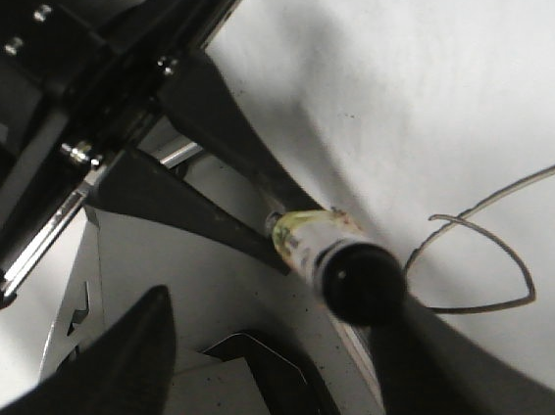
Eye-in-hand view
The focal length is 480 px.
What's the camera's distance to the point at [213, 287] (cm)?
126.2 centimetres
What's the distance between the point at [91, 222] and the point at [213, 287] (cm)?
82.0 centimetres
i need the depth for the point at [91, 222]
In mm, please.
465 millimetres
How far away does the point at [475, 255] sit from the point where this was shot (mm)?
195 millimetres
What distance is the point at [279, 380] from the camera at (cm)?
97.8 centimetres
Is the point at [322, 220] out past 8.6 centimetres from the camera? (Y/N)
Y
